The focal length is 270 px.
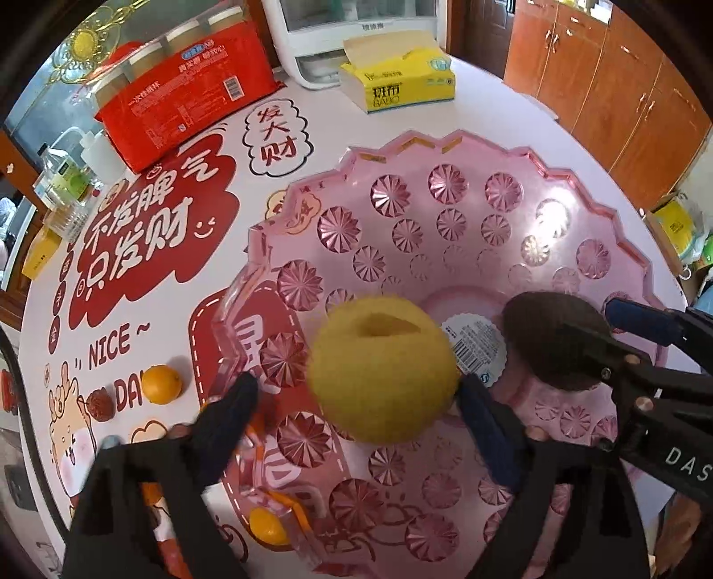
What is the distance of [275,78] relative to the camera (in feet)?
1.182

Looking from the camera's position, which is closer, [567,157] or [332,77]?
[567,157]

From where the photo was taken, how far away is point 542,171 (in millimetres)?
146

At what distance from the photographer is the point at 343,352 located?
0.330ft

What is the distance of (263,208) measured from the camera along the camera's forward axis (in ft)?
0.781

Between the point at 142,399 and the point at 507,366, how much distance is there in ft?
0.967

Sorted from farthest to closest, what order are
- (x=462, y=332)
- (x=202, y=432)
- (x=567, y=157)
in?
1. (x=567, y=157)
2. (x=462, y=332)
3. (x=202, y=432)

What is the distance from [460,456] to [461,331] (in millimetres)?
81

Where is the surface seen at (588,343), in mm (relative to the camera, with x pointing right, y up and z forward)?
(104, -18, 88)

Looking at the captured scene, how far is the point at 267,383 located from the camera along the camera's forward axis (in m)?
0.124

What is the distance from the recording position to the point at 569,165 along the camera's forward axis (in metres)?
0.230

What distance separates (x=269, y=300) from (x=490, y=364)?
141 millimetres

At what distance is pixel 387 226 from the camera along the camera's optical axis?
0.176 meters

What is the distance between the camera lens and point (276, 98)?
339mm

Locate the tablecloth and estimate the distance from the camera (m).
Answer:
(187, 147), 0.319 m

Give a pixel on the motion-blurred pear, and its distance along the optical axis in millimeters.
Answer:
(384, 371), 96 millimeters

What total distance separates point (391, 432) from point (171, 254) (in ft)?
0.863

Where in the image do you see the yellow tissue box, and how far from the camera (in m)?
(401, 85), 0.252 m

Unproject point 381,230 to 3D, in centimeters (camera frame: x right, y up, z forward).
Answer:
(1.7, 4.7, 17.5)

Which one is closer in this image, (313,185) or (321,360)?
(321,360)
